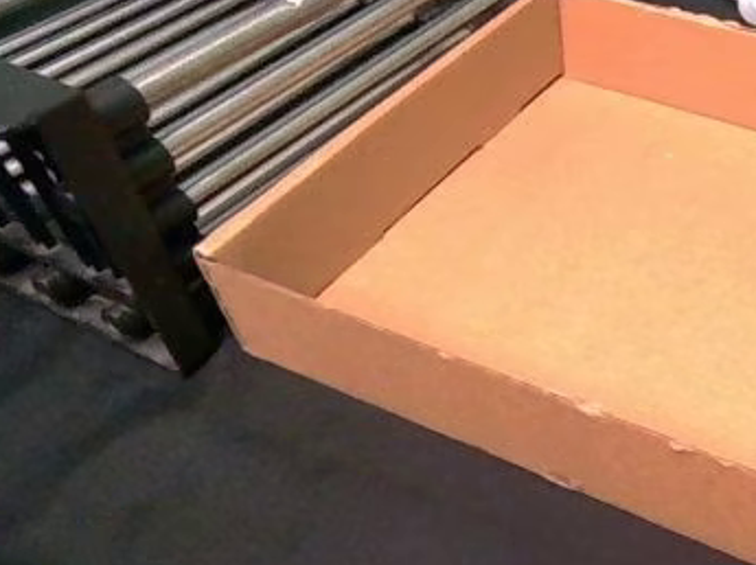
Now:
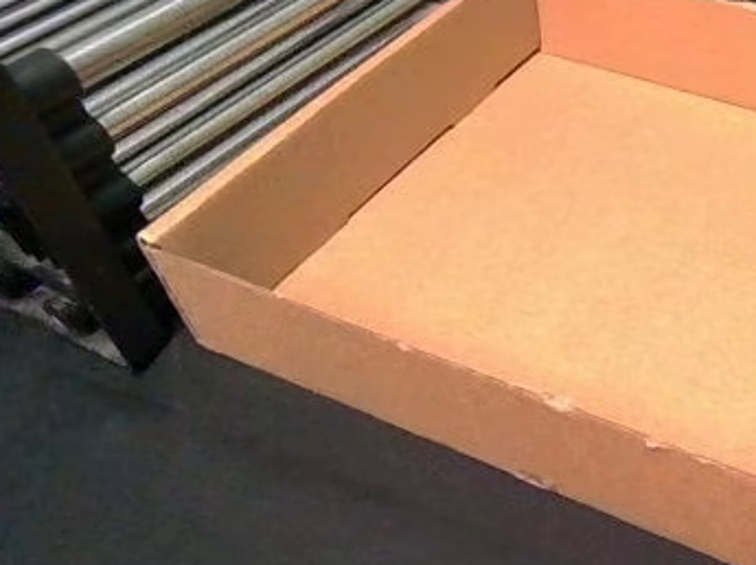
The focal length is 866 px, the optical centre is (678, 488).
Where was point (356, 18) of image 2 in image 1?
[394, 45]
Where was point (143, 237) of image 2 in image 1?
[199, 251]
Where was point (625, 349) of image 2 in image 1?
[646, 359]
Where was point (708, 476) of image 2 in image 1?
[727, 476]
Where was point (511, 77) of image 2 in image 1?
[536, 101]
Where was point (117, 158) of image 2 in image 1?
[176, 177]
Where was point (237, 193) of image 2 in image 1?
[283, 209]
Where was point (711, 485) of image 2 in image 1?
[729, 484]
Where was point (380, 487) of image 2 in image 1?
[415, 486]
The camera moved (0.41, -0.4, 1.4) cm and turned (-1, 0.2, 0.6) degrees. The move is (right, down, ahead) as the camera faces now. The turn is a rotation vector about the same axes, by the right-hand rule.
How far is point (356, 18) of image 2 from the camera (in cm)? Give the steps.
Same point in image 1: (394, 45)
Lens distortion: small
With the camera's turn undone = (394, 45) rotated by (1, -0.2, -0.6) degrees = (383, 28)
Shift in x = 383 - 356 = 27 px
Pixels from centre = 383 - 678 = -295 px
Depth = (focal length × move right - pixels from centre × move ahead) / shift = (866 × 0.41 - (-295) × 1.4) / 27 = (355.06 - (-413)) / 27 = 768.06 / 27 = 28.4 cm
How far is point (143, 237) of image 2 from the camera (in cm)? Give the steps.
Same point in image 1: (199, 251)
Lens distortion: small
With the camera's turn undone = (199, 251) rotated by (1, -0.2, -0.6) degrees = (190, 239)
Shift in x = 190 - 143 = 47 px
Pixels from centre = 190 - 678 = -488 px
Depth = (focal length × move right - pixels from centre × move ahead) / shift = (866 × 0.41 - (-488) × 1.4) / 47 = (355.06 - (-683.2)) / 47 = 1038.26 / 47 = 22.1 cm
